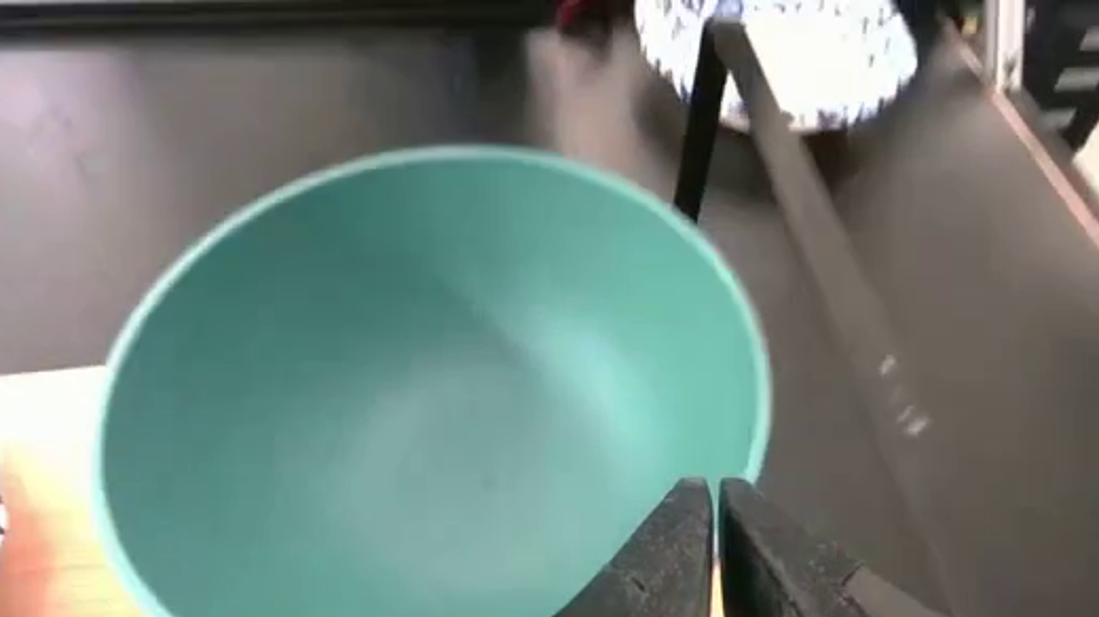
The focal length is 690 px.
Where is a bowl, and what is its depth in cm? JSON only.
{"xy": [438, 362], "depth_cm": 21.1}
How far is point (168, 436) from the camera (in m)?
0.155
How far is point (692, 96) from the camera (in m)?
0.217
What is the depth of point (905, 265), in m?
0.397
